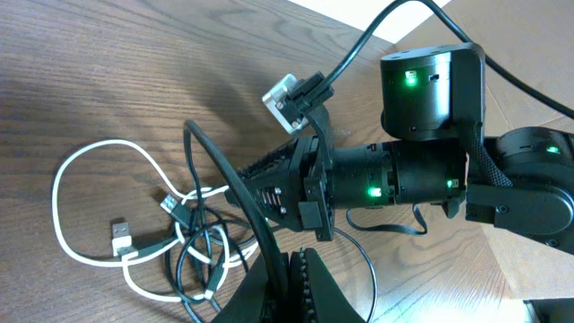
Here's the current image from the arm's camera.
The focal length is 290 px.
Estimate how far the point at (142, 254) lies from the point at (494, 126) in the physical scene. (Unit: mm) 867 mm
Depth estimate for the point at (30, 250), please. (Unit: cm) 20.9 cm
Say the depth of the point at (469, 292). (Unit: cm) 62.2 cm
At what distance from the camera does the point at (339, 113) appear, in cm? 55.8 cm
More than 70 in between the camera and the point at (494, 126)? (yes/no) no
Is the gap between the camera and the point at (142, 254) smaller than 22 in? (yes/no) yes
